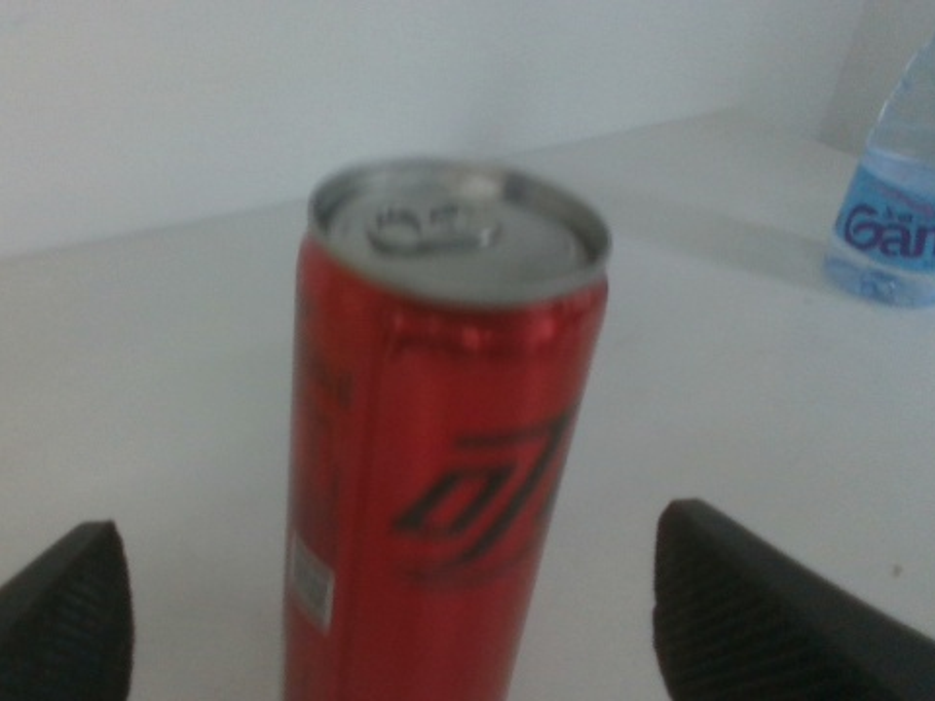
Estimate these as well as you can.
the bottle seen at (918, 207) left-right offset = Right: 24.6 centimetres.
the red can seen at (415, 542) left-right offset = Right: 0.6 centimetres.
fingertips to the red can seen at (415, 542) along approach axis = 5.8 centimetres.
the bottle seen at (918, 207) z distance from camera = 40.2 centimetres.
